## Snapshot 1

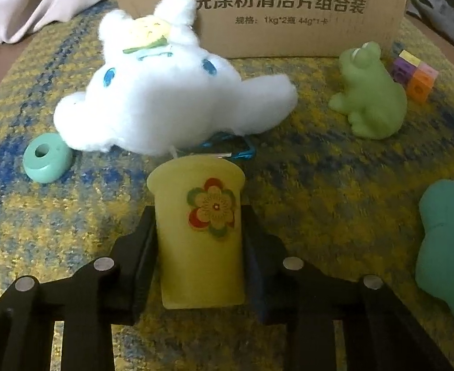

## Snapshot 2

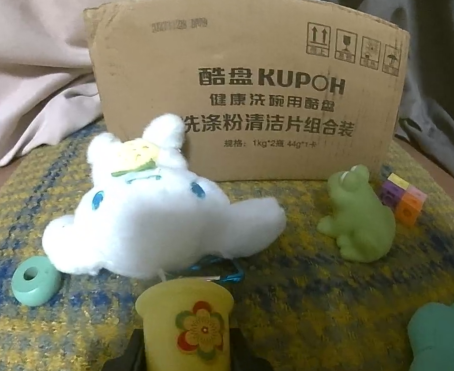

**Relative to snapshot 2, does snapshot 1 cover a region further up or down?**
down

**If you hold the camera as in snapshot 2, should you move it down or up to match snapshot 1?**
down

